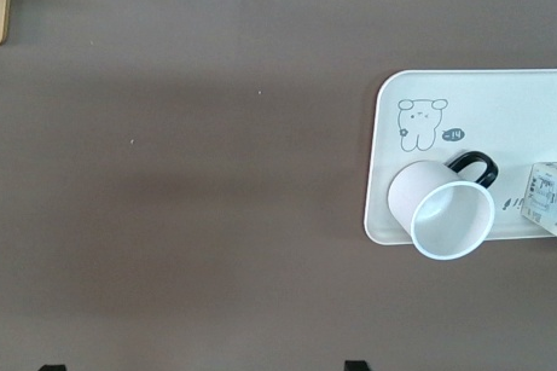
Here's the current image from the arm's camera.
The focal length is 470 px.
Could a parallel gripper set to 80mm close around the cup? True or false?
false
